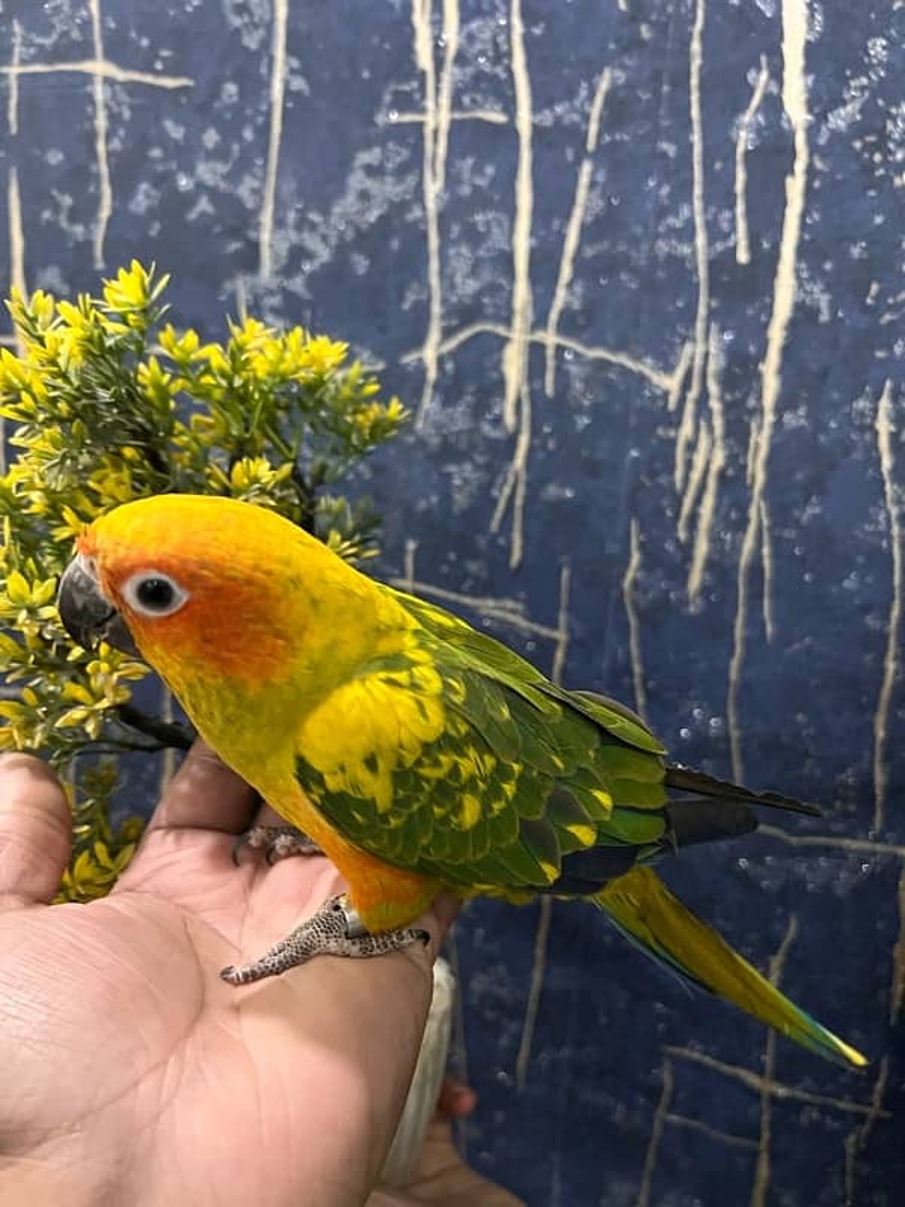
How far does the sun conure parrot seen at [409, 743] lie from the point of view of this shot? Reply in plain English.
I'd estimate 349 mm.
